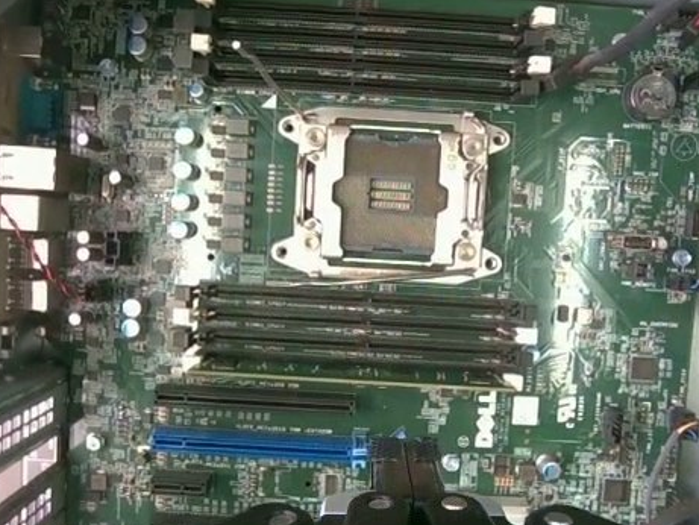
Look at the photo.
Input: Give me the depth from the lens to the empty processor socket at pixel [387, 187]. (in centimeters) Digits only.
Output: 26.7
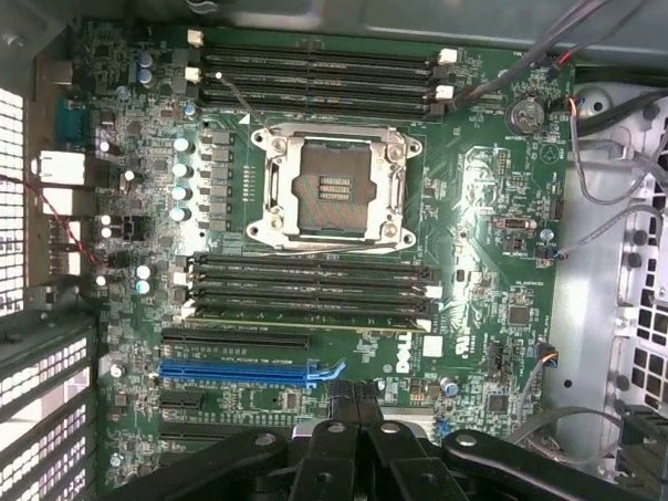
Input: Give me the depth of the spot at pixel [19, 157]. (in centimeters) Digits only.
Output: 22.0
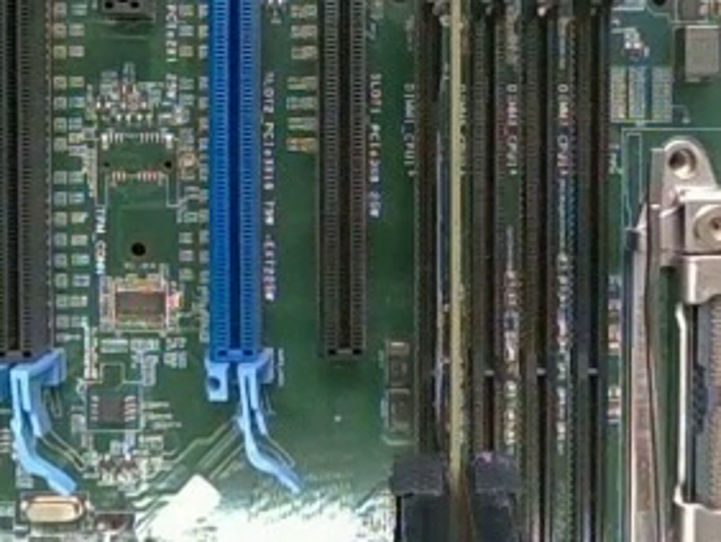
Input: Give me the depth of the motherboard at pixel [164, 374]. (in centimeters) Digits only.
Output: 20.2
